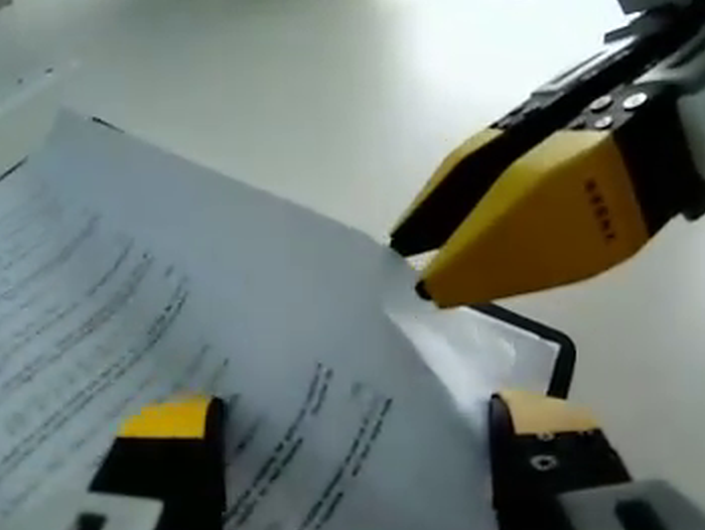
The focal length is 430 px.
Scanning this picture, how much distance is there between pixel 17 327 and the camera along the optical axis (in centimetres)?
13.1

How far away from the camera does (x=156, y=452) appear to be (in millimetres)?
79

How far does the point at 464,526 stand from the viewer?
103mm

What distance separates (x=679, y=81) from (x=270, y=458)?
5.55 inches

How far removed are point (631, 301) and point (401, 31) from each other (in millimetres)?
339

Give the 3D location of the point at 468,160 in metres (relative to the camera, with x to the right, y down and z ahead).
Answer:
(0.034, -0.030, 0.119)

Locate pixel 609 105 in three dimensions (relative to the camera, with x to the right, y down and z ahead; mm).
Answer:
(55, -32, 74)

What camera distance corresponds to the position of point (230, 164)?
8.72 inches

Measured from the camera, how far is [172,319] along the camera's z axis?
0.479 ft

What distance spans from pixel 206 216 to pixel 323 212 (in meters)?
0.06

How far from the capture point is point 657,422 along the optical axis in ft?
0.44

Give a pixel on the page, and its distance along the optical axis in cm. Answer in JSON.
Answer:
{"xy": [89, 305], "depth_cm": 14.5}

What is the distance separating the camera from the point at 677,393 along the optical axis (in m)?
0.14

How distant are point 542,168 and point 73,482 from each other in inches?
6.06

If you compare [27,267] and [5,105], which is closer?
[27,267]

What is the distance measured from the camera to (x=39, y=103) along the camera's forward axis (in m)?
0.26

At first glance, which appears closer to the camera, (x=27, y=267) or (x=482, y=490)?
(x=482, y=490)

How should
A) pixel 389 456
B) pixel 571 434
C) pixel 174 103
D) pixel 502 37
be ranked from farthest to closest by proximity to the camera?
pixel 502 37
pixel 174 103
pixel 389 456
pixel 571 434
